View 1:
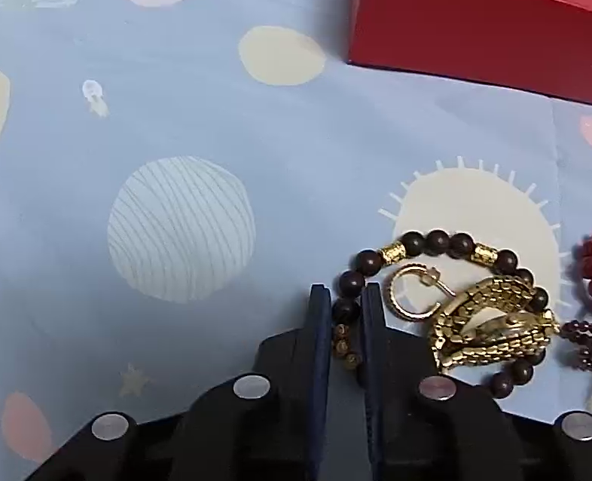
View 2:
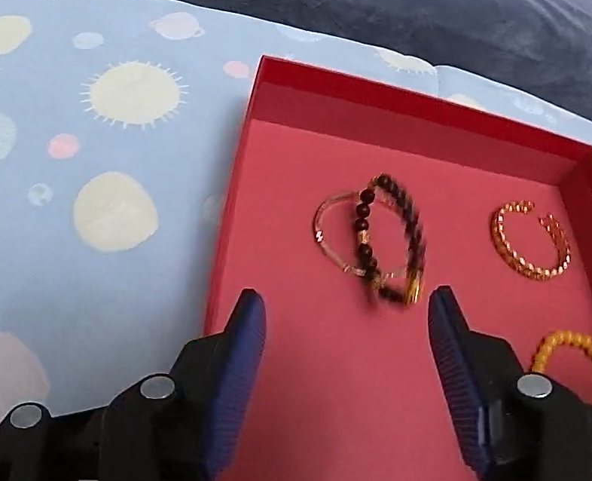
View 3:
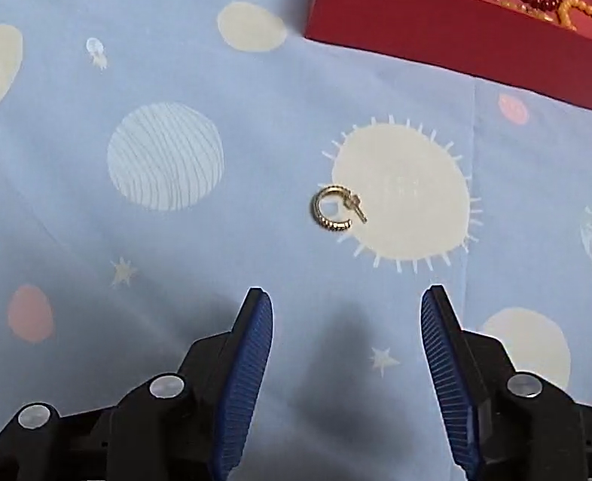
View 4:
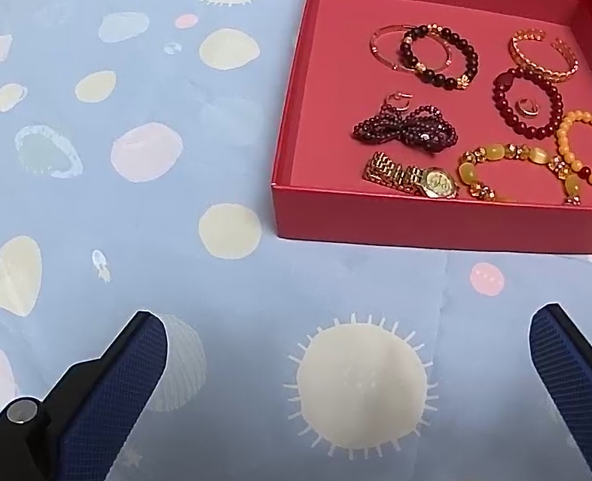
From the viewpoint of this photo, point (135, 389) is 10 centimeters away.
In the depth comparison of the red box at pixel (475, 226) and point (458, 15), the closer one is the red box at pixel (475, 226).
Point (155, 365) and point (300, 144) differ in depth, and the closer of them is point (155, 365).
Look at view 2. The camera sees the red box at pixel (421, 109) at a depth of 26 centimeters.
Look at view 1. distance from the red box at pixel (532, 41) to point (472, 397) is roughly 14 centimeters
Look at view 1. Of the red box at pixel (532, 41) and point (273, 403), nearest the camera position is point (273, 403).
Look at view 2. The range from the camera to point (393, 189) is 27 centimeters.
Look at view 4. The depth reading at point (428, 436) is 20 centimeters.
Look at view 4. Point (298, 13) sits 34 centimeters from the camera.
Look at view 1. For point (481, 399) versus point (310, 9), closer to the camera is point (481, 399).
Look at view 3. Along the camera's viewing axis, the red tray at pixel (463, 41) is 20 centimeters out.
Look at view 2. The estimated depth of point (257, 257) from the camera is 23 centimeters.
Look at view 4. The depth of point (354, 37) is 33 centimeters.
